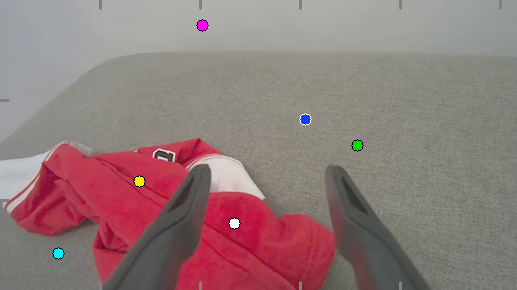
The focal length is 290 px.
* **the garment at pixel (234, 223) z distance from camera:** 194 millimetres.
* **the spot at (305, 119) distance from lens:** 302 millimetres.
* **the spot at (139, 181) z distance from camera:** 229 millimetres.
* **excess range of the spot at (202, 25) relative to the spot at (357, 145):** 405 millimetres.
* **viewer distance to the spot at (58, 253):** 286 millimetres.
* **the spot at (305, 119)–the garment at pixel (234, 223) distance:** 147 millimetres.
